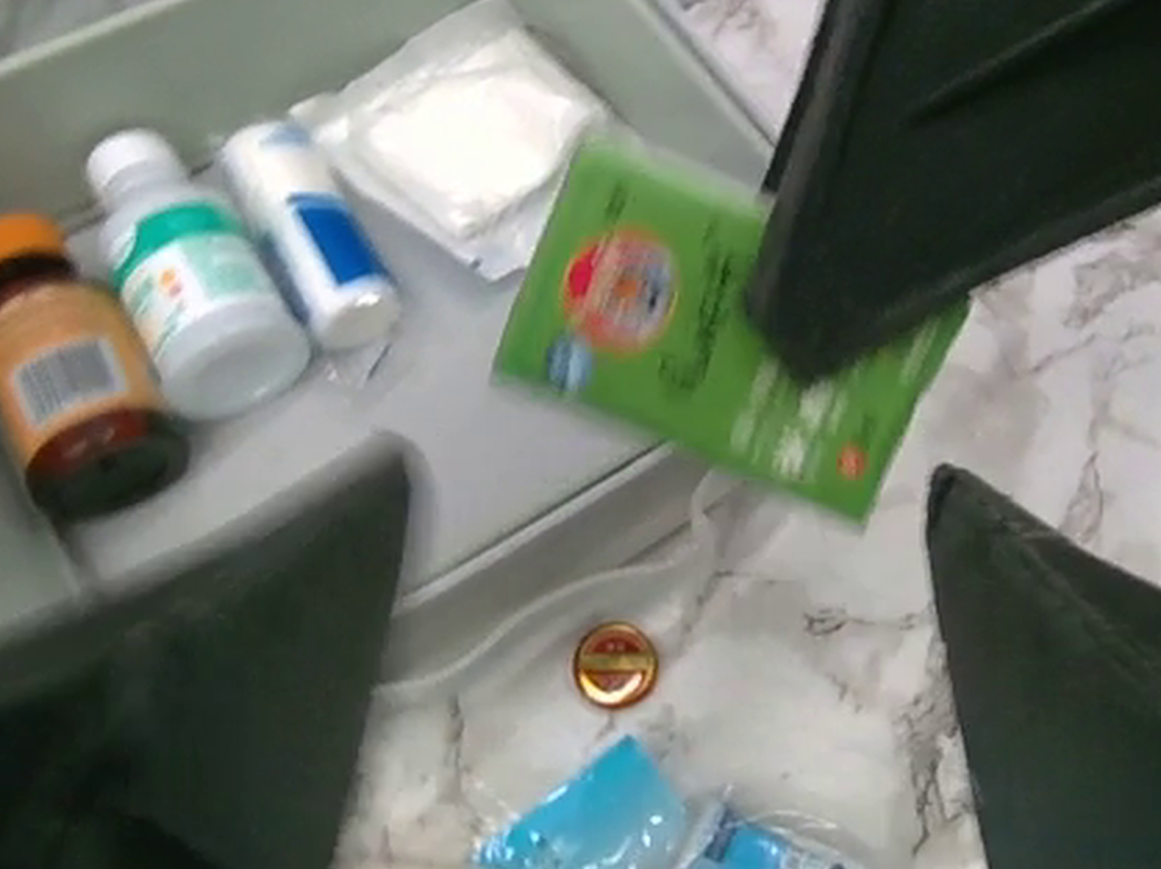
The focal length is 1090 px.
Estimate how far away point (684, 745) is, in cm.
33.0
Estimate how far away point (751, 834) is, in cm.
30.6
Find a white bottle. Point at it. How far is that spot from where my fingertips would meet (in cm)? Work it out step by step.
Where the fingertips would meet: at (663, 497), depth ≈ 14.9 cm
White bottle: at (223, 340), depth ≈ 32.8 cm
Forward = object depth - fingertip depth = 32.8 - 14.9 = 17.9 cm
Right of the fingertips ≈ -14.1 cm
Down from the fingertips ≈ -2.5 cm
Straight-line distance = √(forward² + right² + down²) = √(17.9² + (-14.1)² + (-2.5)²) = 22.9 cm
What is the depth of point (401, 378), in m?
0.370
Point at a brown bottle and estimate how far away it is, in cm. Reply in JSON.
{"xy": [95, 437], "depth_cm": 31.0}
